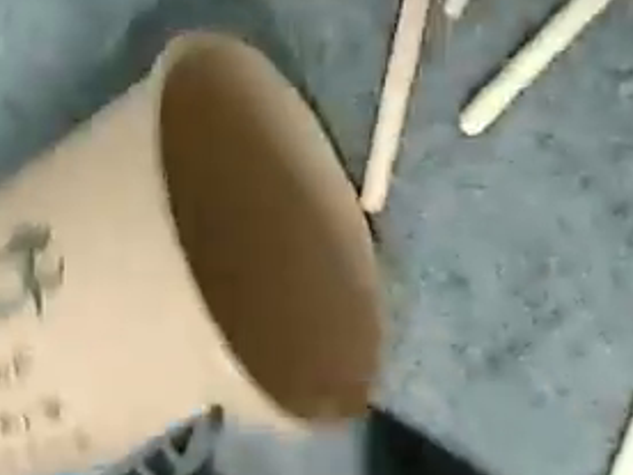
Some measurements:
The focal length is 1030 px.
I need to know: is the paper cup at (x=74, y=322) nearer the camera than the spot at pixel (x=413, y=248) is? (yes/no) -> Yes.
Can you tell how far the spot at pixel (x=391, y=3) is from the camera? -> 21.5 centimeters.
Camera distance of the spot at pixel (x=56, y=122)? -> 23.8 centimeters.
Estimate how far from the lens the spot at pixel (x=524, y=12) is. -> 21.0 centimeters.
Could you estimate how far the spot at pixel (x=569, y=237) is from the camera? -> 21.9 centimeters.
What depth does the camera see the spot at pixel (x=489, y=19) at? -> 21.2 centimeters.
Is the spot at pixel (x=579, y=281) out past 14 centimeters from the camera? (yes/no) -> Yes.
